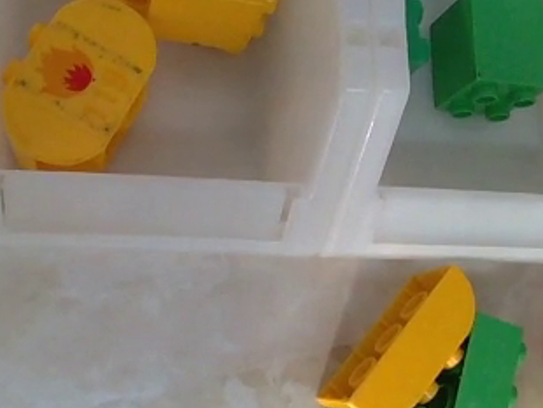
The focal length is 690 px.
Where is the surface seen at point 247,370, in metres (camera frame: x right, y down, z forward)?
(-0.009, 0.062, 0.254)

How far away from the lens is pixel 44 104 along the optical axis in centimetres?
22.1

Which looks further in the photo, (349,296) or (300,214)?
(349,296)

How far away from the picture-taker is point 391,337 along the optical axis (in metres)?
0.25

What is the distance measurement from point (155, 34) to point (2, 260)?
9.9cm

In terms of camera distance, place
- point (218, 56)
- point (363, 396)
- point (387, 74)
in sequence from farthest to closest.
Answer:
1. point (218, 56)
2. point (363, 396)
3. point (387, 74)

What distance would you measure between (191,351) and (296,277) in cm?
5.0

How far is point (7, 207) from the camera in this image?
0.20 metres

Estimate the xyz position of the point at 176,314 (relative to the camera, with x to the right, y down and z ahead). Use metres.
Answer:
(-0.035, 0.041, 0.251)

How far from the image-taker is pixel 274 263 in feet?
0.87

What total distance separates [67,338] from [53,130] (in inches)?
2.94

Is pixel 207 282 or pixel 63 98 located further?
pixel 207 282

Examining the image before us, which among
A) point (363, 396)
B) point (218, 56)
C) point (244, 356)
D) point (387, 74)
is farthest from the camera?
point (218, 56)

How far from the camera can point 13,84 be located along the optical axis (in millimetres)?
220

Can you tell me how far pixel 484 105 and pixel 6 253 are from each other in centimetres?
19.6

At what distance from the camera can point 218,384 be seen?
0.820 feet

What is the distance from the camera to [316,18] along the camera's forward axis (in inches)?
8.84

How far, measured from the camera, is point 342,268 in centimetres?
27.4

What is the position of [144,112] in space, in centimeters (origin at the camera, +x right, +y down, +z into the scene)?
(-4.9, -3.5, 26.3)

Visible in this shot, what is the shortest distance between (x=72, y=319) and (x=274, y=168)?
3.63 inches

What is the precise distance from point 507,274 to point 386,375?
86 mm

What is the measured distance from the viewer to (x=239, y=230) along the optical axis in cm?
22.5

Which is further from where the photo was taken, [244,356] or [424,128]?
[424,128]
